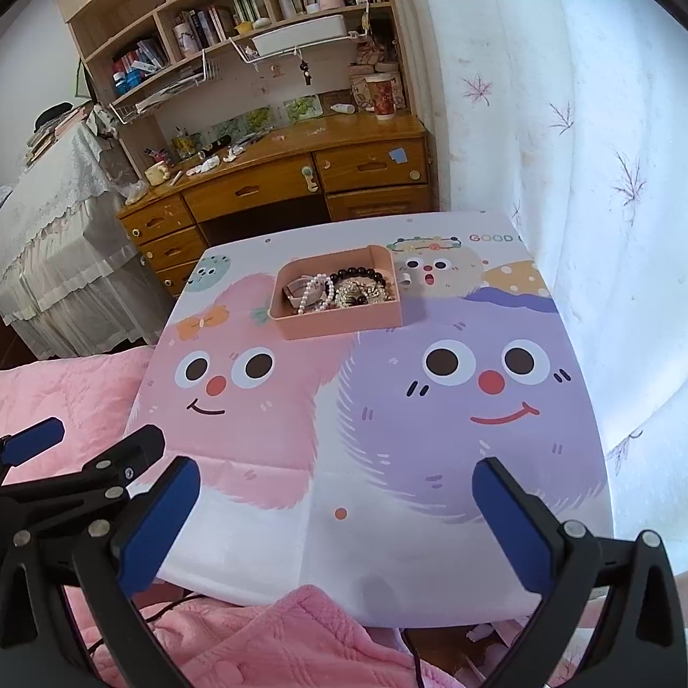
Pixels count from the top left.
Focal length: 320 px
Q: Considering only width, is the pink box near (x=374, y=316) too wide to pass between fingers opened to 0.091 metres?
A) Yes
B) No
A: A) Yes
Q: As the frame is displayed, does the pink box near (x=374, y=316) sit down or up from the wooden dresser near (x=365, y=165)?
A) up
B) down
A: B) down
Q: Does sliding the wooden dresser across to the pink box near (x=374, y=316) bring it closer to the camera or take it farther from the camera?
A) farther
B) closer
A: B) closer
